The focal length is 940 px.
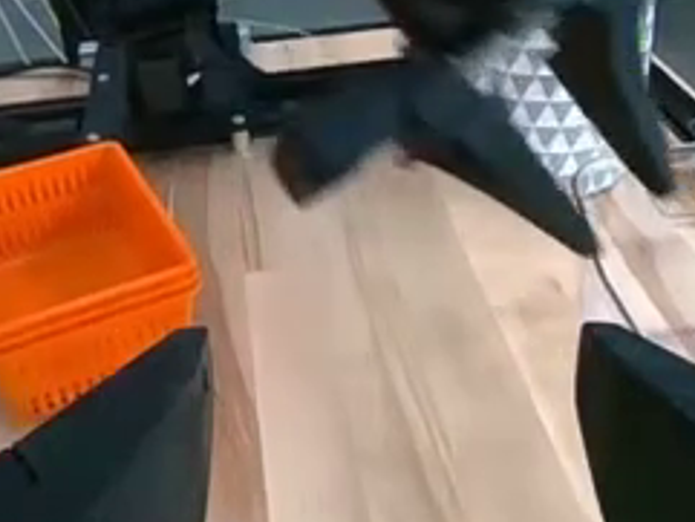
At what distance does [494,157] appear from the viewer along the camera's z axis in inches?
12.41

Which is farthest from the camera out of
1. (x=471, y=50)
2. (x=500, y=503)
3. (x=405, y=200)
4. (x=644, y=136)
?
(x=405, y=200)

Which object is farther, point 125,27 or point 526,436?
point 125,27

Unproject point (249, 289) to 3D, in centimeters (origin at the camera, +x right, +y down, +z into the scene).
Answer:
(-5.8, 1.6, 55.5)

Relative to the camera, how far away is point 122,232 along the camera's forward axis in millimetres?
559

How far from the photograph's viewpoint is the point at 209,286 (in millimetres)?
560

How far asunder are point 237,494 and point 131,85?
1.225 ft

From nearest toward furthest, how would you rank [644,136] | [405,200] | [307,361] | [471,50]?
[471,50], [644,136], [307,361], [405,200]

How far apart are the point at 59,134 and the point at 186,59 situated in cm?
11.3

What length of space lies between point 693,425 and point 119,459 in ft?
0.155

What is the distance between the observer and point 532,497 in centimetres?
41.9

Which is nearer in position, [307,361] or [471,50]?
[471,50]

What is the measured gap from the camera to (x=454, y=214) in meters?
0.607

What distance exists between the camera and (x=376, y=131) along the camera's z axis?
31.2cm

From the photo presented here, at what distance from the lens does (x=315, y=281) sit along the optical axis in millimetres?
559

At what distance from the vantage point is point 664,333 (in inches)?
19.63

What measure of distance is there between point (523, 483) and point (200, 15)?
16.45 inches

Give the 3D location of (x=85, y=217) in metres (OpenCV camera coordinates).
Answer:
(-0.161, -0.027, 0.570)

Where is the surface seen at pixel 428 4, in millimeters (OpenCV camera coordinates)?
(26, -85, 305)

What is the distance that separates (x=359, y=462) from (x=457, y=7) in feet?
0.741

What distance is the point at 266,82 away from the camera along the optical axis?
0.739 m
